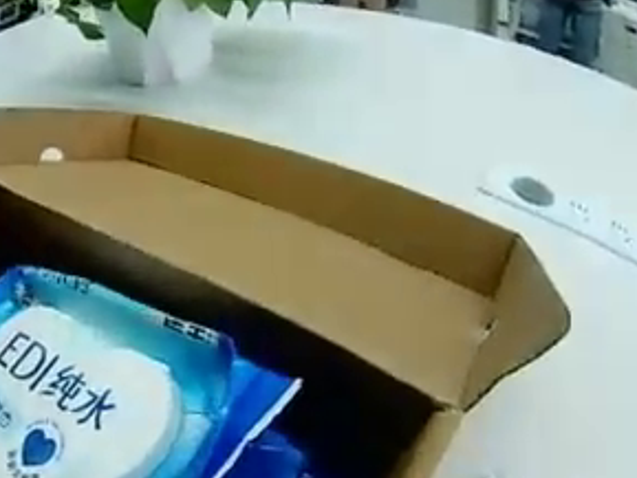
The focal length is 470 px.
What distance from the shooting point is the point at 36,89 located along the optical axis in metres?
0.609

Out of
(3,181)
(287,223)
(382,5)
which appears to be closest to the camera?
(3,181)

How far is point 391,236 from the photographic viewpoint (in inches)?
10.91

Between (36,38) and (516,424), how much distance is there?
4.252 feet

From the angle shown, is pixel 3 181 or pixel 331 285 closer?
pixel 331 285

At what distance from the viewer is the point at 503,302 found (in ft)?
0.647

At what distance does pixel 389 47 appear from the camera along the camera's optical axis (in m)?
0.686

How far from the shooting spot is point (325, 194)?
0.293 m

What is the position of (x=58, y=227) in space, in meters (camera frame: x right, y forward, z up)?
(-0.115, 0.184, 0.007)

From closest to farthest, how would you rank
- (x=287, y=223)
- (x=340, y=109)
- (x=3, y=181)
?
(x=3, y=181) < (x=287, y=223) < (x=340, y=109)

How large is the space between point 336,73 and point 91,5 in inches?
12.15

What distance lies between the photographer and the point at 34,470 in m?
0.116

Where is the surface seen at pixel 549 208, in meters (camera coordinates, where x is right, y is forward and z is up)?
(0.196, 0.355, 0.031)

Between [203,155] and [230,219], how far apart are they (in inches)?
3.95

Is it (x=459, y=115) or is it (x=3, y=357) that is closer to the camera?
(x=3, y=357)

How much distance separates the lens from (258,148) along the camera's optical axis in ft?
1.012

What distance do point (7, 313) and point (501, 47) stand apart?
0.855 metres

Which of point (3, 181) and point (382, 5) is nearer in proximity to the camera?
point (3, 181)

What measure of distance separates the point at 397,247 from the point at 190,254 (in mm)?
143

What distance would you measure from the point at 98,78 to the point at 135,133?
34.9cm

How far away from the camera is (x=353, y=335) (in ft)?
0.455

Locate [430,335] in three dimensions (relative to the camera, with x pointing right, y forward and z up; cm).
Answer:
(4.2, 16.3, -3.3)

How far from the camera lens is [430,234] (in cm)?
26.6
